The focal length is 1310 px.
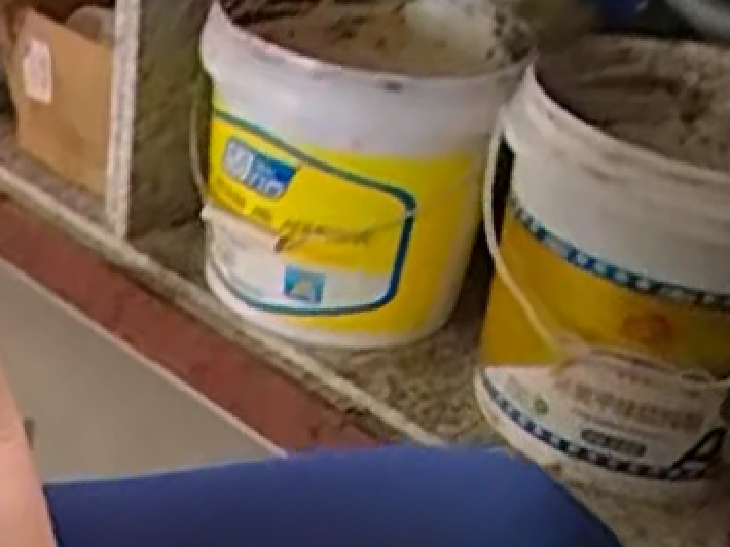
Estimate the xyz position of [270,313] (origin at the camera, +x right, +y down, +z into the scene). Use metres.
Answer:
(-0.079, 0.033, 1.092)

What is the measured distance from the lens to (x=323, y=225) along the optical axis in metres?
1.019

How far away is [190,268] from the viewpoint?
1.203 m

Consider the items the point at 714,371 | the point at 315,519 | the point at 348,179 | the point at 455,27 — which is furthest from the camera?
the point at 455,27

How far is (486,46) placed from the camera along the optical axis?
1122 mm

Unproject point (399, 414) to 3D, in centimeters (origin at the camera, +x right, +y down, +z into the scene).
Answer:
(2.7, 10.9, 102.2)

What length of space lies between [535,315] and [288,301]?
242 mm

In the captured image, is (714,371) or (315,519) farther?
(714,371)

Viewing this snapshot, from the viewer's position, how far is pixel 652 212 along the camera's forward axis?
799 millimetres

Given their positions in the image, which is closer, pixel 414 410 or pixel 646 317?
pixel 646 317

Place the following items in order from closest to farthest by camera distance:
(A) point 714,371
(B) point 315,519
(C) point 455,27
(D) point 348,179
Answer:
(B) point 315,519, (A) point 714,371, (D) point 348,179, (C) point 455,27

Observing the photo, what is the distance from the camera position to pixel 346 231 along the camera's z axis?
1.016 m

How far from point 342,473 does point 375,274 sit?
64.0cm

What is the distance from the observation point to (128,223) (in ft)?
3.884

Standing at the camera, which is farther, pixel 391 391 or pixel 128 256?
pixel 128 256

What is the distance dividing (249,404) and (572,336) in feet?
1.017

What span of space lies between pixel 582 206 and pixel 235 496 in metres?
0.491

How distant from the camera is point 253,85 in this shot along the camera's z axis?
1.006 metres

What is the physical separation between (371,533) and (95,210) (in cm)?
84.6

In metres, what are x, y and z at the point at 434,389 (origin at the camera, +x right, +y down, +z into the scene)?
(0.056, 0.093, 1.057)

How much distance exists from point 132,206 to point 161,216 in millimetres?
28

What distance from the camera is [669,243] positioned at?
786 mm

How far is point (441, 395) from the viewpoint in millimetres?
1052
